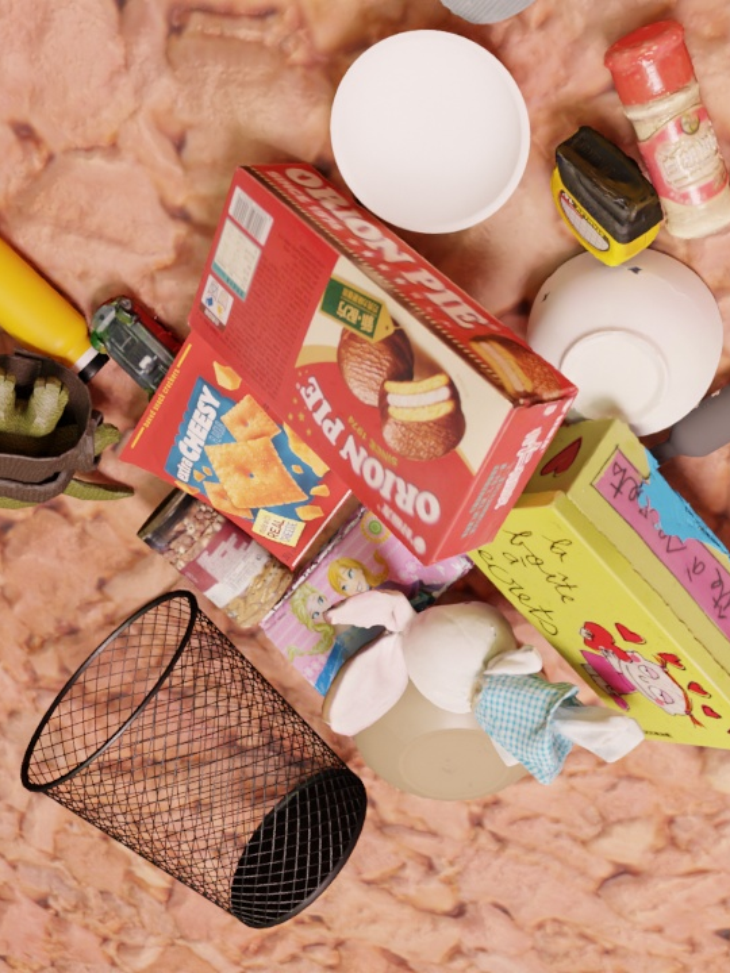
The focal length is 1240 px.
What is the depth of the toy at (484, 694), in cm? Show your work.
Opposite edges: (328, 722), (639, 724)
Actual span ≈ 20.0 cm
Span in the image = sqrt((639 - 328)^2 + (724 - 722)^2) = 311 px
Distance from the camera = focal length * actual span / span in the image = 1240 * 20.0 / 311 = 79.7 cm
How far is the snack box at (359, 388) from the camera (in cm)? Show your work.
Opposite edges: (216, 230), (522, 493)
Actual span ≈ 22.9 cm
Span in the image = sqrt((522 - 216)^2 + (493 - 230)^2) = 403 px
Distance from the camera = focal length * actual span / span in the image = 1240 * 22.9 / 403 = 70.5 cm
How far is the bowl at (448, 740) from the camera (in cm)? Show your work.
Opposite edges: (407, 685), (510, 787)
Actual span ≈ 10.5 cm
Span in the image = sqrt((510 - 407)^2 + (787 - 685)^2) = 145 px
Distance from the camera = focal length * actual span / span in the image = 1240 * 10.5 / 145 = 89.8 cm
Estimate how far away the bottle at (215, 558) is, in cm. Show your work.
Opposite edges: (158, 505), (275, 606)
Actual span ≈ 11.1 cm
Span in the image = sqrt((275 - 158)^2 + (606 - 505)^2) = 155 px
Distance from the camera = focal length * actual span / span in the image = 1240 * 11.1 / 155 = 88.8 cm
